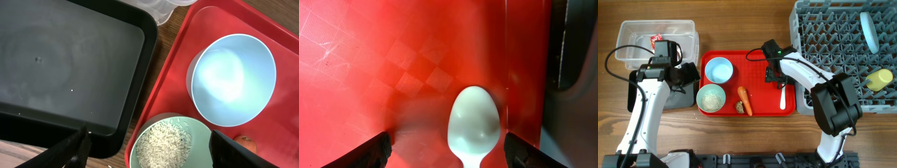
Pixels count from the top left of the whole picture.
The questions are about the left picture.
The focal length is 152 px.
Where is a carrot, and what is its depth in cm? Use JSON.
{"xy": [245, 143], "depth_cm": 24.3}
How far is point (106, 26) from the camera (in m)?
0.203
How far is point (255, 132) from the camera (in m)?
0.269
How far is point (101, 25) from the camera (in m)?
0.202
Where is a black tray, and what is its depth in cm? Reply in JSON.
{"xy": [70, 60], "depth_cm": 20.4}
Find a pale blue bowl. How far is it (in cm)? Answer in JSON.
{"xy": [234, 80], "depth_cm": 24.2}
